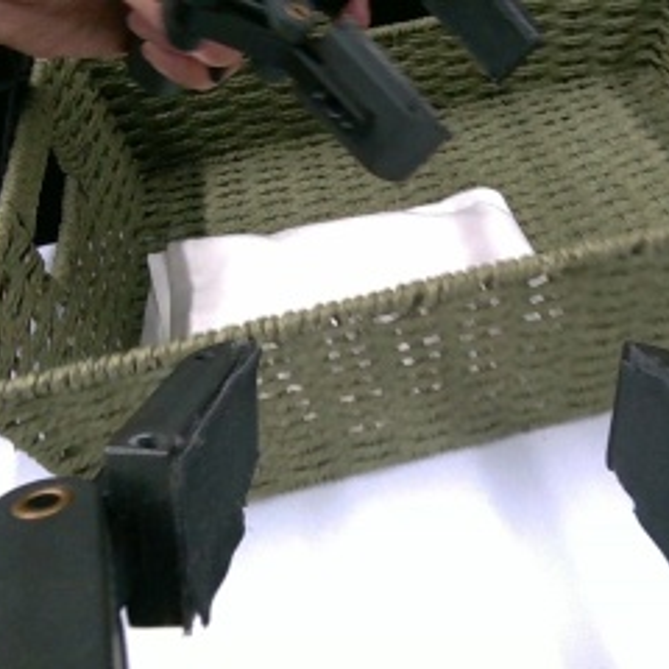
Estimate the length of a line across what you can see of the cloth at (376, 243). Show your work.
True size: about 20.3 cm
Opposite edges: (148, 296), (512, 212)
Apparent size = sqrt((512 - 148)^2 + (296 - 212)^2) = 374 px
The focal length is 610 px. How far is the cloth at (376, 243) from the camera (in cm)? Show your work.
Depth = focal length * true size / apparent size = 610 * 20.3 / 374 = 33.1 cm
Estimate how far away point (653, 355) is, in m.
0.09
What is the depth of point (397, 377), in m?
0.23
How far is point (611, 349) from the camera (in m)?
0.24
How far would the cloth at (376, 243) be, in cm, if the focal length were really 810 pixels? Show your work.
Depth = focal length * true size / apparent size = 810 * 20.3 / 374 = 44.0 cm
